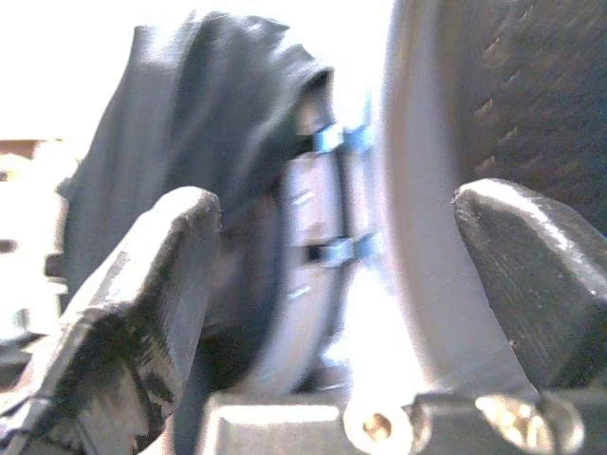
Between the spot at column 362, row 363 and the spot at column 578, row 356, which is further from where the shot was taken? Answer in a sentence.
Answer: Of the spot at column 578, row 356 and the spot at column 362, row 363, the more distant from the viewpoint is the spot at column 362, row 363.
How far is the spot at column 444, row 66 from me, looking through this camera? Answer in a sentence.
Answer: The distance from the camera to the spot at column 444, row 66 comes out to 269 mm.
From this vantage point, how far off is the spot at column 511, row 80? Answer in a sentence.
Answer: The photo places the spot at column 511, row 80 at a depth of 297 mm.
